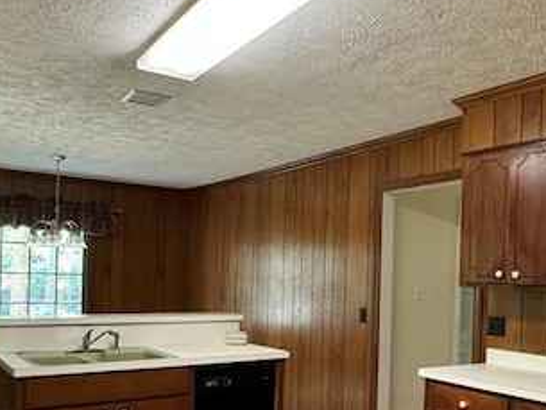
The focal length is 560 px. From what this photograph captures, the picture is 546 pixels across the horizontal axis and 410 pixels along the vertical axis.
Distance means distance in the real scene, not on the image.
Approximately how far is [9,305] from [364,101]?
4322 millimetres

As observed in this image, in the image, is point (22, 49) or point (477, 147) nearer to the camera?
point (22, 49)

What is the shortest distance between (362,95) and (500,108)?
0.75 meters

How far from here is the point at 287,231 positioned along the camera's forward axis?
5.26 m

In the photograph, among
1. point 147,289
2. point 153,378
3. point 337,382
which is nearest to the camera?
point 153,378

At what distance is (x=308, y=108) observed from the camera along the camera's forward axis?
3.61m

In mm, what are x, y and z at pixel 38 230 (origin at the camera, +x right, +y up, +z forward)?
(-2366, -264, 5490)

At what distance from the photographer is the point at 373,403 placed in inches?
162

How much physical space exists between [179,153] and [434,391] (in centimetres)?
296

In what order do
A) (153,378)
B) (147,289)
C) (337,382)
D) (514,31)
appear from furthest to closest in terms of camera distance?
(147,289) → (337,382) → (153,378) → (514,31)

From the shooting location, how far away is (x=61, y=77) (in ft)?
10.2

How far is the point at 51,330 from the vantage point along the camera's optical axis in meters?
3.37

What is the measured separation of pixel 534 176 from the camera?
300 cm

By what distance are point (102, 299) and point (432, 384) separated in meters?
4.34

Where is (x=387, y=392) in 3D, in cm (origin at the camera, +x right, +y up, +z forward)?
(88, -146, 420)

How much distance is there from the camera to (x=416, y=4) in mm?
2296

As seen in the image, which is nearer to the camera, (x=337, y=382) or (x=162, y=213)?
(x=337, y=382)

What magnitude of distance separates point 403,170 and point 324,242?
37.9 inches

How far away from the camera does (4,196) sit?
5713mm

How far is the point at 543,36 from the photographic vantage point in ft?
8.53

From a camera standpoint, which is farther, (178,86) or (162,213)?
(162,213)

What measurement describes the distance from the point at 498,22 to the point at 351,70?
734 mm

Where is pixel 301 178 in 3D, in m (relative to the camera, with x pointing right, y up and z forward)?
(0.25, 0.22, 5.19)
